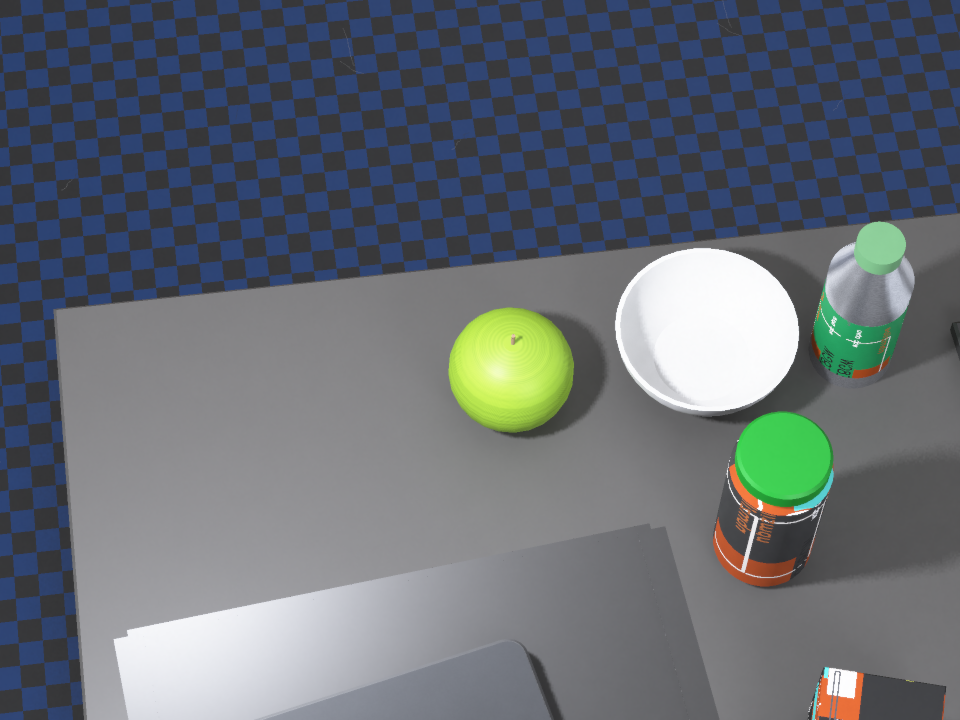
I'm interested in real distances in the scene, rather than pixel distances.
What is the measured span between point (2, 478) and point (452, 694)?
1420mm

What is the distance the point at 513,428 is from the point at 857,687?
0.912 ft

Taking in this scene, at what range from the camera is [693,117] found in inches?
116.90

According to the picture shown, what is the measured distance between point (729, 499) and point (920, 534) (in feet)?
0.527

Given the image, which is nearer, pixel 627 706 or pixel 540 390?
pixel 627 706

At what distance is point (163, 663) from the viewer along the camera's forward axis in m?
1.436

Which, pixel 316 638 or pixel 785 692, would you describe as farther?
pixel 785 692

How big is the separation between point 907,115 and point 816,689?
1.315 m

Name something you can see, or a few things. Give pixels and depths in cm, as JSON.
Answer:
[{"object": "jar", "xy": [773, 498], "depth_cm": 171.8}]

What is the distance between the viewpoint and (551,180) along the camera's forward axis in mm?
2932

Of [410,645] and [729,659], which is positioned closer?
[410,645]

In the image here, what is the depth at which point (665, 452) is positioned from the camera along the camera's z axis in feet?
6.154

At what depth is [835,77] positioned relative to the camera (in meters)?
2.994

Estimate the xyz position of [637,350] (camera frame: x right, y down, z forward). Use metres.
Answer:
(0.102, -0.006, 1.891)

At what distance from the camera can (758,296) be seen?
1.899 m

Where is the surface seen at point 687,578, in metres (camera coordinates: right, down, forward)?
(0.130, 0.137, 1.836)

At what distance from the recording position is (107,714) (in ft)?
5.867

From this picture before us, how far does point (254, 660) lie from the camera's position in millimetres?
1438
